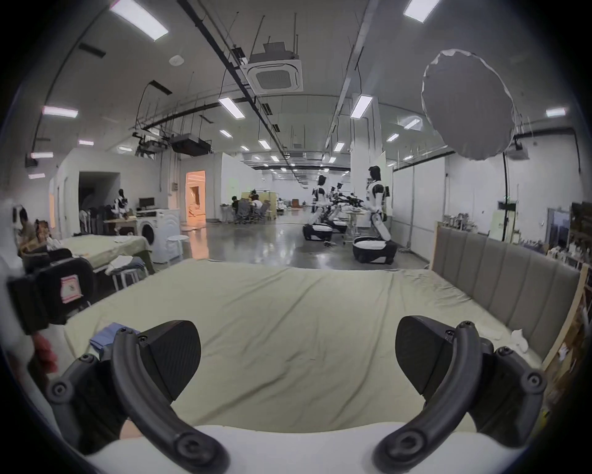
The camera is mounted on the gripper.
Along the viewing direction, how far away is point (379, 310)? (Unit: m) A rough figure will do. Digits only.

0.68

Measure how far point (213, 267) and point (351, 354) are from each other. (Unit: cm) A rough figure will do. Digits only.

104

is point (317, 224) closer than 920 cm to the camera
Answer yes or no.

Yes.

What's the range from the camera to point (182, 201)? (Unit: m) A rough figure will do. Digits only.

7.13

